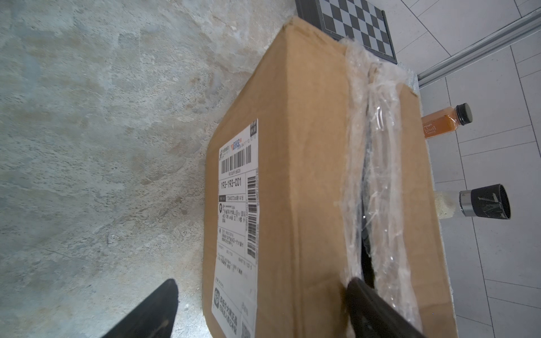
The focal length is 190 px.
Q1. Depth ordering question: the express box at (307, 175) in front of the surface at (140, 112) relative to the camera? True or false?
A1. True

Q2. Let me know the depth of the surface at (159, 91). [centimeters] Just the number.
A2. 20.5

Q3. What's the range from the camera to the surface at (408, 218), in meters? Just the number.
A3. 0.117

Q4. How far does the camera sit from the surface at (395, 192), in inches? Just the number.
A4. 4.5

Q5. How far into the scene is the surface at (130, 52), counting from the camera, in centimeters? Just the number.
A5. 19.8

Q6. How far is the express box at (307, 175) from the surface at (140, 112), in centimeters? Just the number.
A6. 19.1

